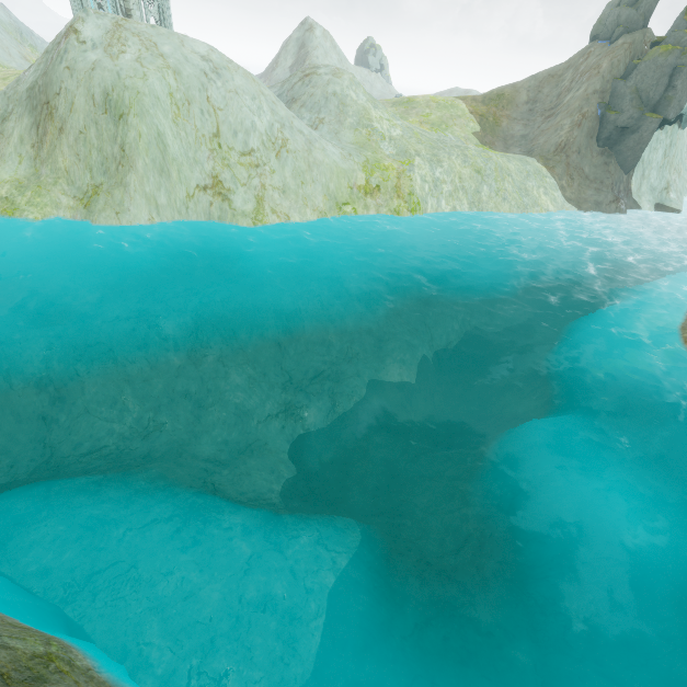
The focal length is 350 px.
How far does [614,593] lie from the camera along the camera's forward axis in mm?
9126

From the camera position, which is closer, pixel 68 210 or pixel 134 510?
pixel 134 510

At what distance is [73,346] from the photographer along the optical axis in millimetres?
15873

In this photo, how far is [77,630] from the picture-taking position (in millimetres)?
7672

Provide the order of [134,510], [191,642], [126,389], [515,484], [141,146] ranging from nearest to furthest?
[191,642] < [134,510] < [515,484] < [126,389] < [141,146]

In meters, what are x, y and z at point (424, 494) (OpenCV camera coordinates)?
(3.45, 6.42, 14.88)

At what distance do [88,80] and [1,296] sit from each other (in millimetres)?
11453

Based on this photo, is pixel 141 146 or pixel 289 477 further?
pixel 141 146

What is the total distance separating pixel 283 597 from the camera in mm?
8570

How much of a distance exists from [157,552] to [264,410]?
949 centimetres

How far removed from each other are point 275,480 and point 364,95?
100ft

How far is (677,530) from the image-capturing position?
9707mm

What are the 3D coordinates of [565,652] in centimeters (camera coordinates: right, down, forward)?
(567, 787, 891)

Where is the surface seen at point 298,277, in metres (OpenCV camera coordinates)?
(-2.72, -3.99, 21.27)

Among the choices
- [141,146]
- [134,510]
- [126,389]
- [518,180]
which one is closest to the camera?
[134,510]

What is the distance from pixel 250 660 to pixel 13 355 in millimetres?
15487

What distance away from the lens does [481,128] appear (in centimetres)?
3911

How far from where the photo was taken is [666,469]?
37.2 ft

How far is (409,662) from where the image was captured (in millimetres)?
8501

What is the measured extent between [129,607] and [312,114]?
31.8 metres

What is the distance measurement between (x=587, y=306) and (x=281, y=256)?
85.4 ft

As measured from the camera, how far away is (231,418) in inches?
697

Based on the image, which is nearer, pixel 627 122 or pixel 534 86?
pixel 627 122
